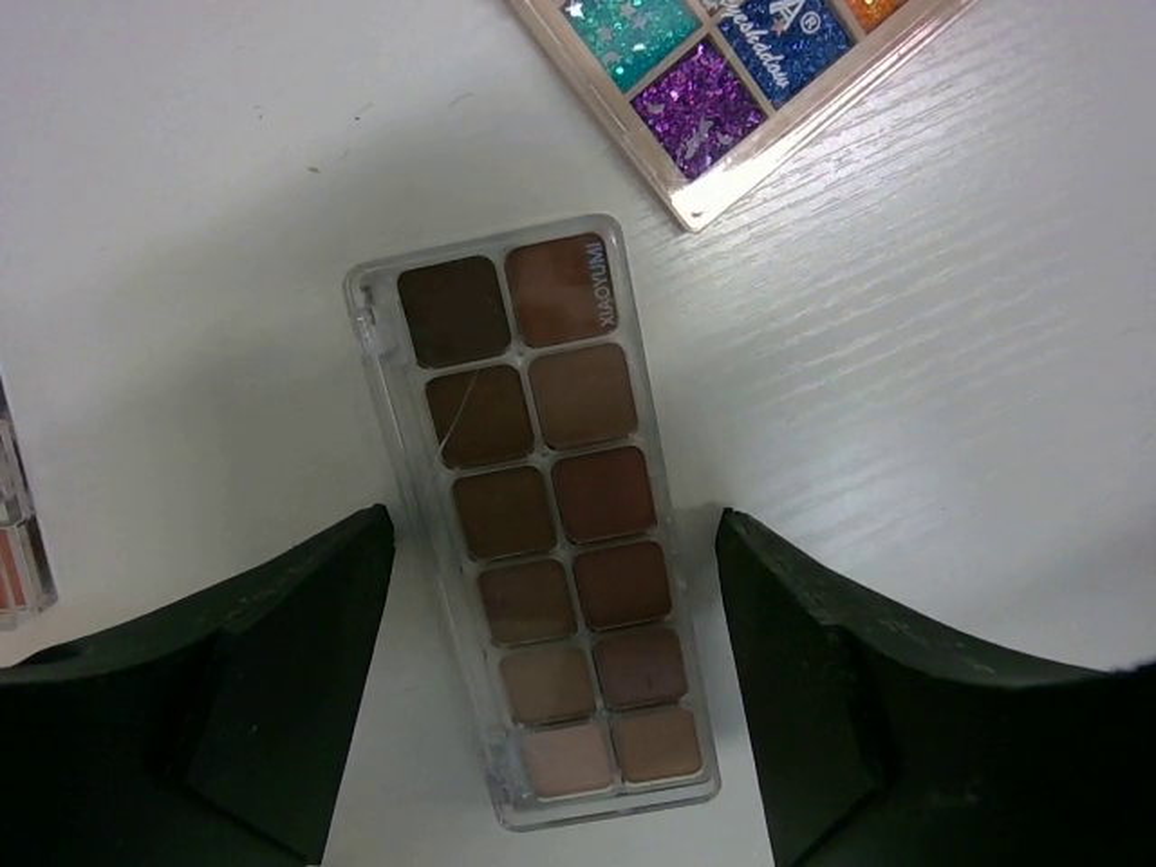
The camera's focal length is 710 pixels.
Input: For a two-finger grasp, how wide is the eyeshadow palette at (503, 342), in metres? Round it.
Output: It measures about 0.05 m.
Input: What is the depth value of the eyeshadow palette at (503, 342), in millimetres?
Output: Roughly 137 mm from the viewpoint.
